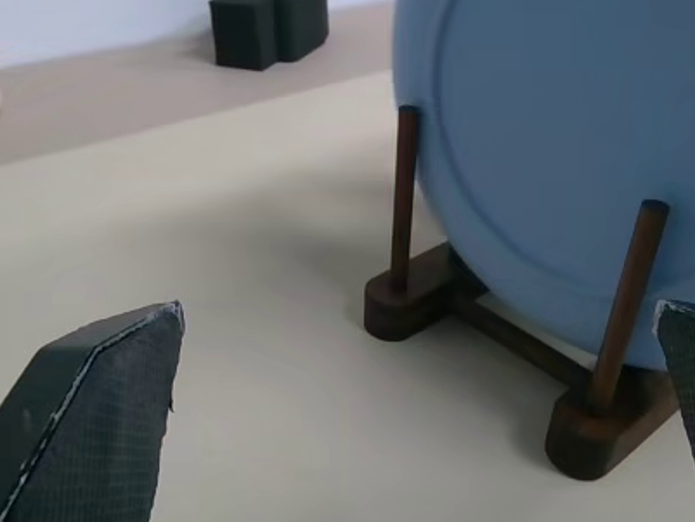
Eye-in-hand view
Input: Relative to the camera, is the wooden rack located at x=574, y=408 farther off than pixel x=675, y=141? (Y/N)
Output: Y
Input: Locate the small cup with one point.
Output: Not found
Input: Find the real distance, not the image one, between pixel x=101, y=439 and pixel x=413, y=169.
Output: 0.19 m
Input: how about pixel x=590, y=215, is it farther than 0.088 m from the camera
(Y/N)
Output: Y
